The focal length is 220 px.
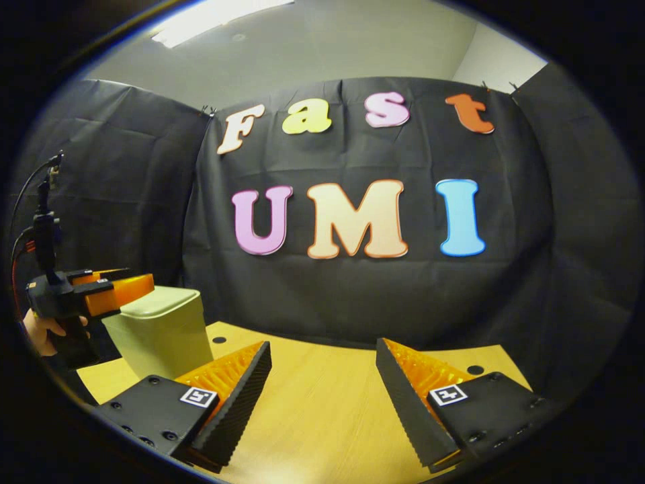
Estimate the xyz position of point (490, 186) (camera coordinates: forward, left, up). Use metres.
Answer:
(0.615, -0.605, 0.249)

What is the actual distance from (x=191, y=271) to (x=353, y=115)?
1.181m

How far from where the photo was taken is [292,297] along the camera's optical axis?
2.715 ft

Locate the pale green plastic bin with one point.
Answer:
(164, 332)

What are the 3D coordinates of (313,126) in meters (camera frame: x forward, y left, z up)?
(0.869, 0.038, 0.588)

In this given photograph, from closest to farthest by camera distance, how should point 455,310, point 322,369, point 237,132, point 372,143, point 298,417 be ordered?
1. point 298,417
2. point 322,369
3. point 455,310
4. point 372,143
5. point 237,132

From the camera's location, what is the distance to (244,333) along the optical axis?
2.638ft

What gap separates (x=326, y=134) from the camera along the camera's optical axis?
2.777 ft

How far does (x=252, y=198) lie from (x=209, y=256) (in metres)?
0.403

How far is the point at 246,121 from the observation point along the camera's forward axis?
3.361 feet

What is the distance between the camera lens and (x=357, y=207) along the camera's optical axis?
76.6 cm

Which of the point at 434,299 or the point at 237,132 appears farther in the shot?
the point at 237,132

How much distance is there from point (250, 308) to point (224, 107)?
56.08 inches

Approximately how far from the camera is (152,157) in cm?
84.7

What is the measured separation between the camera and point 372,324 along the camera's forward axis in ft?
2.397

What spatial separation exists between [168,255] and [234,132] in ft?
2.778

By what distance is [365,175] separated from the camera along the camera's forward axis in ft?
2.523

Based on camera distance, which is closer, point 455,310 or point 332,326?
point 455,310
